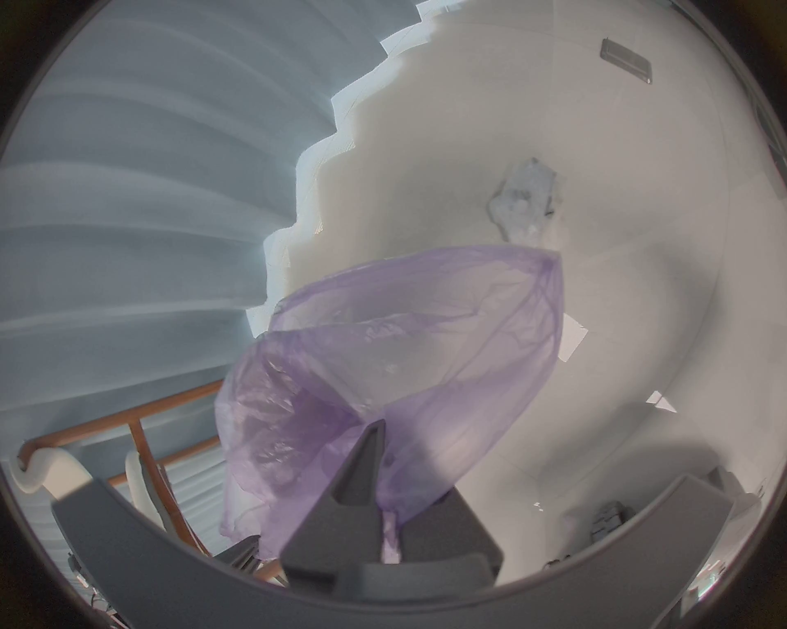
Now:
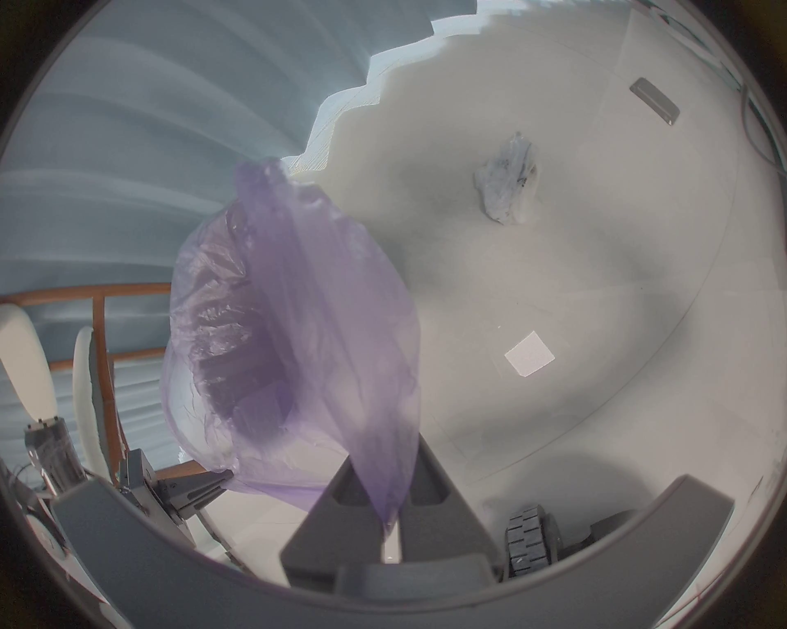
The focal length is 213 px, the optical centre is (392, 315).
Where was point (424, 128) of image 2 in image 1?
[415, 166]
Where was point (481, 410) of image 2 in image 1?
[549, 439]
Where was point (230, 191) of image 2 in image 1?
[234, 281]
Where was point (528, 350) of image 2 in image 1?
[584, 374]
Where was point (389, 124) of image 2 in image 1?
[376, 169]
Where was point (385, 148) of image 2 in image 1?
[381, 197]
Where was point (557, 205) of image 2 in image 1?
[580, 218]
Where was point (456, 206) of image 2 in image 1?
[478, 247]
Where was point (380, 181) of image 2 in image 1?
[388, 236]
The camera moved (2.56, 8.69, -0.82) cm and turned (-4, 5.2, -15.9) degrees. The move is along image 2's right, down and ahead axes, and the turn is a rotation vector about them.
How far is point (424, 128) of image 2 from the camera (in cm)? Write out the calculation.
Match in image 1: (415, 166)
Lens distortion: too large to triangulate
Estimated depth: about 32.1 cm
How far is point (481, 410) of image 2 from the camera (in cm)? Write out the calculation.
Match in image 1: (549, 439)
Lens distortion: too large to triangulate
Estimated depth: about 30.1 cm
